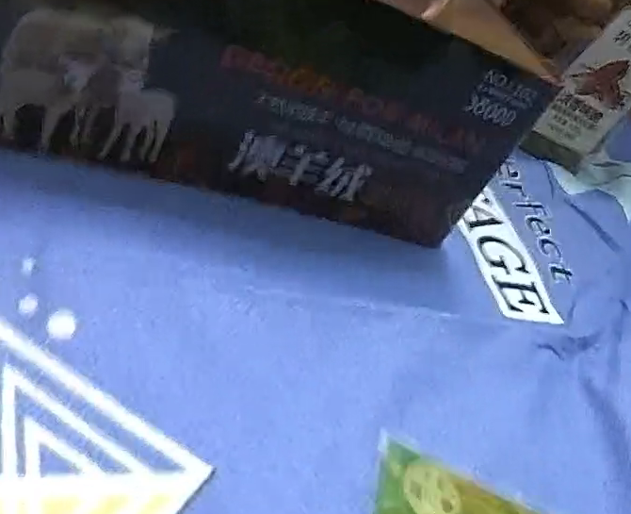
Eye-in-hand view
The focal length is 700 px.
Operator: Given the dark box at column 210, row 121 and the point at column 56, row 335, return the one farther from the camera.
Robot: the dark box at column 210, row 121
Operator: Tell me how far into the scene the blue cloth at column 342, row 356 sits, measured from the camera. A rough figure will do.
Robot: around 20 centimeters
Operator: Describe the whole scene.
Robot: A dark box printed with sheep and Chinese characters sits on a blue cloth with white printed shapes and lettering. A small, mostly white carton is at the upper right, and part of a green and yellow item shows at the bottom edge.
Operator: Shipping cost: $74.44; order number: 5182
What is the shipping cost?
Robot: The shipping cost is $74.44.
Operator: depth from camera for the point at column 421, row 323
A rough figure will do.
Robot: around 23 centimeters
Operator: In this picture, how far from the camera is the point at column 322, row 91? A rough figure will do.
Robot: around 22 centimeters
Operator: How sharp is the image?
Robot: Somewhat blurry and soft.
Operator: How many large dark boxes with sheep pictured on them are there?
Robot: There is one large dark box with sheep on it.
